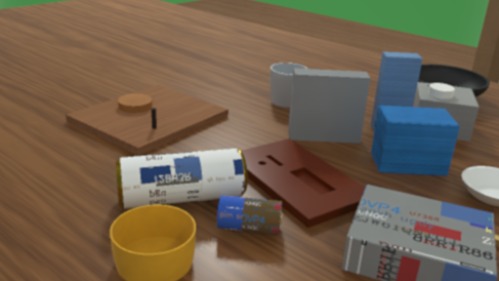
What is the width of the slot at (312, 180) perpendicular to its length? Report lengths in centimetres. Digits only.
2

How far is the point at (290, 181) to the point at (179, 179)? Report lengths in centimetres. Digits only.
13

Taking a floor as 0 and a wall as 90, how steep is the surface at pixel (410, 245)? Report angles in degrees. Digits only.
0

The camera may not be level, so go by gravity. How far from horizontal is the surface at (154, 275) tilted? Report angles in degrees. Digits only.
84

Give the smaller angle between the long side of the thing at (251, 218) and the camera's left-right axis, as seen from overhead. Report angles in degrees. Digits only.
7

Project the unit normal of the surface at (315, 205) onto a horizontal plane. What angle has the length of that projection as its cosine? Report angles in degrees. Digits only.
90

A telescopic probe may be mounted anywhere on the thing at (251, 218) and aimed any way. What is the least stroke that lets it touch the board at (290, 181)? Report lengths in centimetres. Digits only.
2

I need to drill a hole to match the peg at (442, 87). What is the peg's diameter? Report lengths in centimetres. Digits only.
3

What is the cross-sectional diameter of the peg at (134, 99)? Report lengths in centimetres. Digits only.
5

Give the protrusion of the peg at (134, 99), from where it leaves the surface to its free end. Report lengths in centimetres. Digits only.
1

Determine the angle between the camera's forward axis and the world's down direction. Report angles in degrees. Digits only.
64

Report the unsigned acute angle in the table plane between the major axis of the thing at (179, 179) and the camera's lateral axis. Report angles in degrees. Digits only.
15

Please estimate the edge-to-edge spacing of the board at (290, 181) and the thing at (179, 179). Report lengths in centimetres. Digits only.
2

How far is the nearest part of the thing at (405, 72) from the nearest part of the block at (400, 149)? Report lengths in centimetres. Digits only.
7

